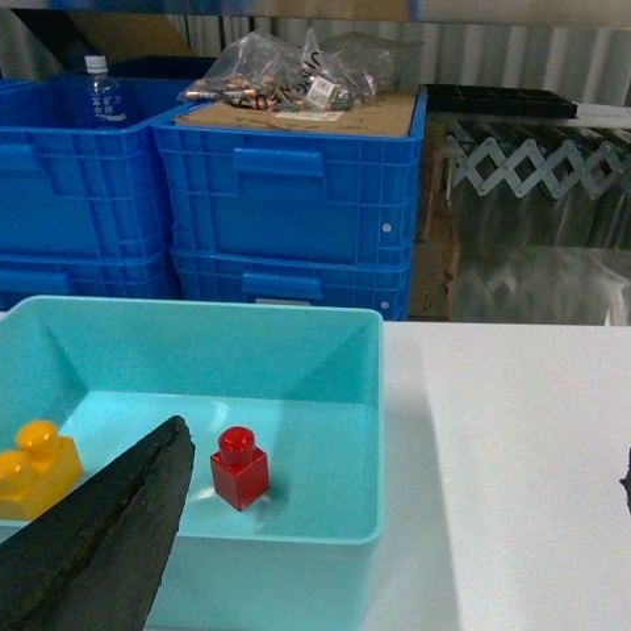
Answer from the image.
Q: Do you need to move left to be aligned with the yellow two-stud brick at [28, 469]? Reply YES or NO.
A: YES
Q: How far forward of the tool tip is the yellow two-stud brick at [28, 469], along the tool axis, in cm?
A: 17.6
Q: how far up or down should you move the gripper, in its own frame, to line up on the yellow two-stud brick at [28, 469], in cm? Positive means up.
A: -18.8
